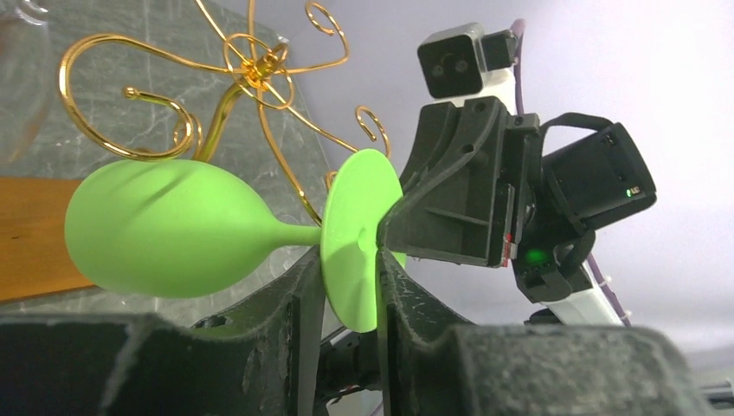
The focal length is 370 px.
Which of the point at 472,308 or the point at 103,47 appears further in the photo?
the point at 472,308

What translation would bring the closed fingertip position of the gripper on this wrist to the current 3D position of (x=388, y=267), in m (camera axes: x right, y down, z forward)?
(0.013, 0.001, -0.031)

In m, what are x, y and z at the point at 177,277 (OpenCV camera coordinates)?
(-0.087, 0.031, 0.173)

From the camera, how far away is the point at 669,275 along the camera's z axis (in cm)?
67.1

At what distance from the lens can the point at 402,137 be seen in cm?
85.1

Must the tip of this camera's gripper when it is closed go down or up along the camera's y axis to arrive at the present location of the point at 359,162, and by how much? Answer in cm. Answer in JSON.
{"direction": "up", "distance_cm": 3.6}

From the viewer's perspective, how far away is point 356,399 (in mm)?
672

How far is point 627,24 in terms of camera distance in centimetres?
64.4

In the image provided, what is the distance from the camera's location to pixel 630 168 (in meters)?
0.26

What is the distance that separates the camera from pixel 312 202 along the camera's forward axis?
2.581 ft

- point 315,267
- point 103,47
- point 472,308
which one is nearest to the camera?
point 315,267

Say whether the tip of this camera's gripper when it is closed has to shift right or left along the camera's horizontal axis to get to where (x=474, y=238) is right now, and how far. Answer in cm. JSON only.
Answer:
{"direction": "right", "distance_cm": 6.8}

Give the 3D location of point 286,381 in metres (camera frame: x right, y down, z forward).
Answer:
(-0.015, 0.033, 0.071)

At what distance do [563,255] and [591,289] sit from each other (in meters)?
0.07

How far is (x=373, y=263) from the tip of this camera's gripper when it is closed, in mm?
18

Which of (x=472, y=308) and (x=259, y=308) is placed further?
(x=472, y=308)

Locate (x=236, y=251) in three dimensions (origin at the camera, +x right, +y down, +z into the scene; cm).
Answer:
(-6.0, 1.9, 17.2)

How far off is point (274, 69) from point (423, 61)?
0.342 feet

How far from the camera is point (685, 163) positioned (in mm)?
640

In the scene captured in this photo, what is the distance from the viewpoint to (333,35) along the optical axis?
914 millimetres

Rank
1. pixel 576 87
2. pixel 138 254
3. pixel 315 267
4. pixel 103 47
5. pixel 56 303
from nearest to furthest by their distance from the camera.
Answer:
pixel 315 267, pixel 138 254, pixel 56 303, pixel 103 47, pixel 576 87

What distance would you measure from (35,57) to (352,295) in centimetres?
53.5

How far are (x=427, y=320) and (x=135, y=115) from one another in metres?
0.58

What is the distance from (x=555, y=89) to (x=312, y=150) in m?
0.52

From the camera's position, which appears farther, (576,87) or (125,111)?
(576,87)

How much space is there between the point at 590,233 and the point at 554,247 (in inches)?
1.19

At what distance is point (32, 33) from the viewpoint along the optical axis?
17.69 inches
